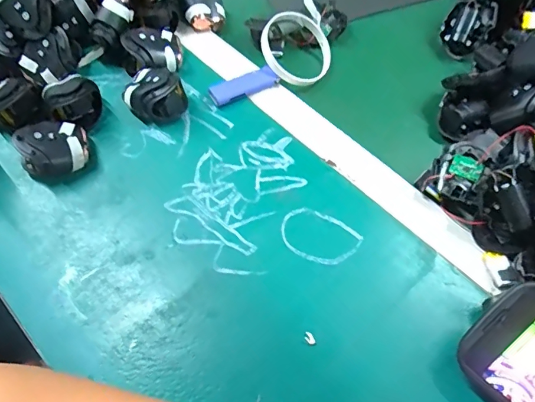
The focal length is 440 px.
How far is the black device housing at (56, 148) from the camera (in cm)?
41.4
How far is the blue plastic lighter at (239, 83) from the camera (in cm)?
46.5
